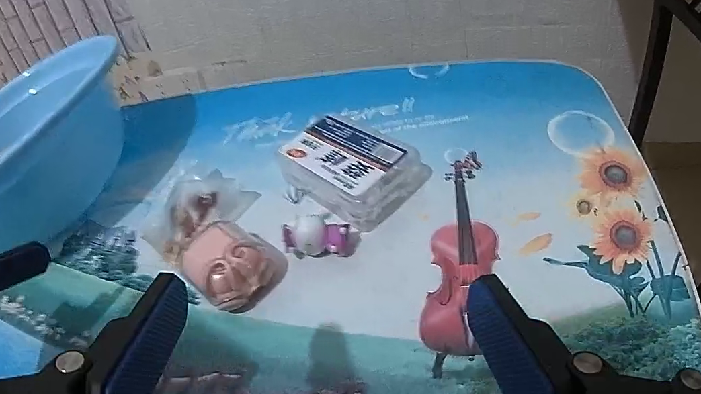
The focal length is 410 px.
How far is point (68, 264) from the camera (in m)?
0.257
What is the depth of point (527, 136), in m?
0.249
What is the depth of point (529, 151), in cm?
23.9
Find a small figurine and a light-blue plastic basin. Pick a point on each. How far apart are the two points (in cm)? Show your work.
Small figurine: pixel (310, 235), depth ≈ 20.6 cm
Light-blue plastic basin: pixel (27, 162), depth ≈ 22.2 cm
Difference across the image ≈ 19.4 cm
Depth difference = 22.2 - 20.6 = 1.6 cm
Total distance = √(difference across the image² + depth difference²) = √(19.4² + 1.6²) = 19.5 cm
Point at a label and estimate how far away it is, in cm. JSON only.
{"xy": [333, 150], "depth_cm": 24.4}
